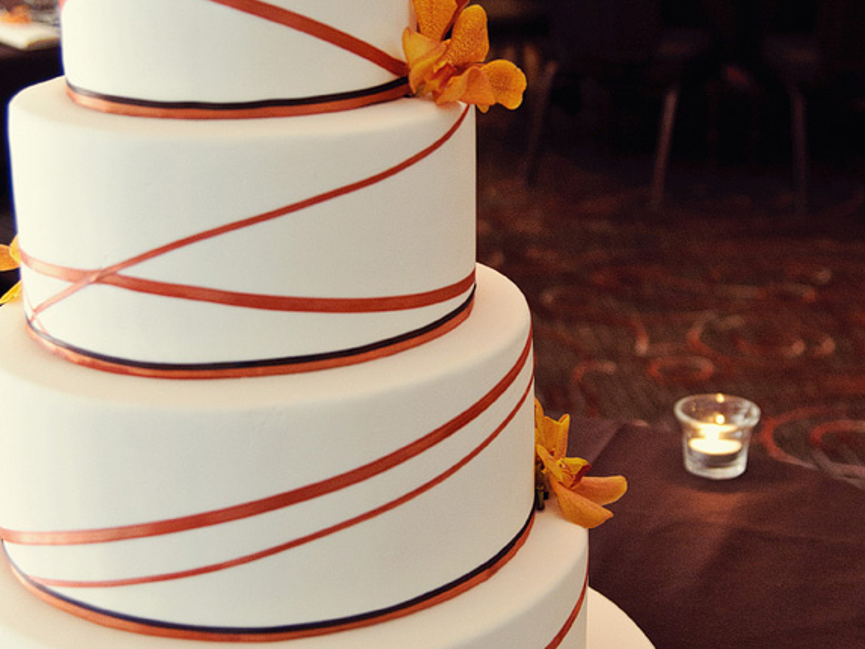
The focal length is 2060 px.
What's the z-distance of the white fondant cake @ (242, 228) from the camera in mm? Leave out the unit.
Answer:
853
